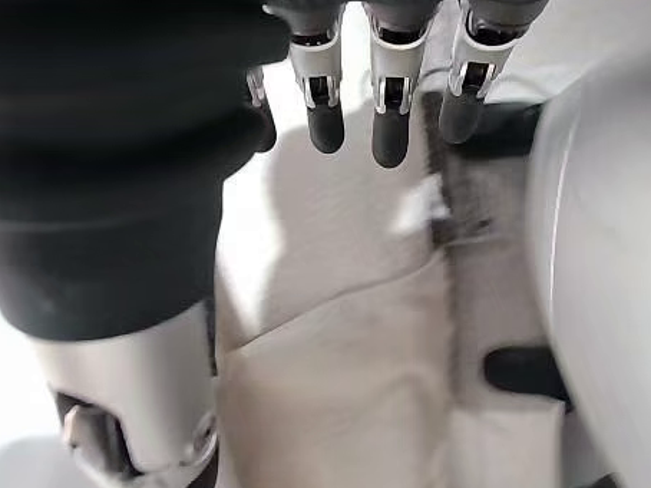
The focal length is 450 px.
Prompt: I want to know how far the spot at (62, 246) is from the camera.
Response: About 2.9 inches

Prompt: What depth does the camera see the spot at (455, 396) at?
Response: About 25.0 inches

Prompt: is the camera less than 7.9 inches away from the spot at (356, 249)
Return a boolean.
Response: False

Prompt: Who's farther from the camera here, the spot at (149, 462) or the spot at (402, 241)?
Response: The spot at (402, 241)

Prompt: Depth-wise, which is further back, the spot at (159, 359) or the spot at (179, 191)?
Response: The spot at (159, 359)

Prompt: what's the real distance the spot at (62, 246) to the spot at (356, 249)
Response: About 15.3 inches

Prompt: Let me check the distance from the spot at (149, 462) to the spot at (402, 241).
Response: About 14.9 inches

